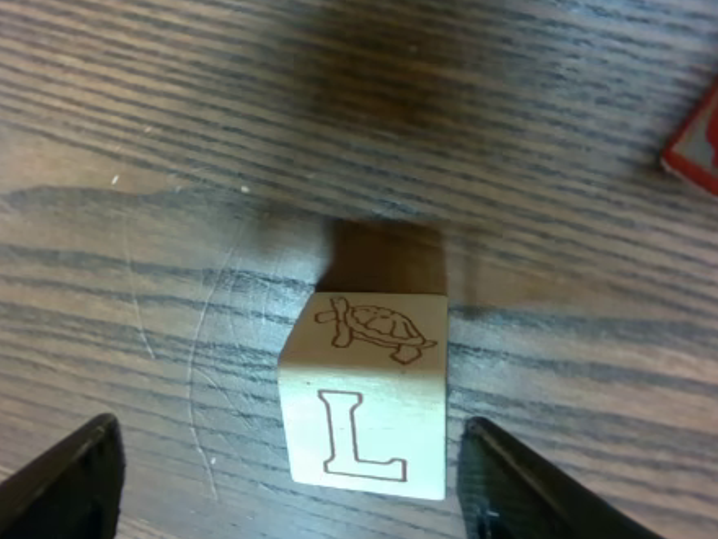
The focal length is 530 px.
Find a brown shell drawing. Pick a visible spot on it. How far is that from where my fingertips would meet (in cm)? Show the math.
Where the fingertips would meet: pixel (287, 445), depth ≈ 9.5 cm
Brown shell drawing: pixel (379, 325), depth ≈ 10.5 cm
Forward = object depth - fingertip depth = 10.5 - 9.5 = 1.0 cm
Right of the fingertips ≈ 1.8 cm
Down from the fingertips ≈ -2.0 cm
Distance = √(forward² + right² + down²) = √(1.0² + 1.8² + (-2.0)²) = 2.9 cm
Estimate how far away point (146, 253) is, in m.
0.132
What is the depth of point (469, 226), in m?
0.108
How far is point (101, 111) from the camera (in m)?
0.121
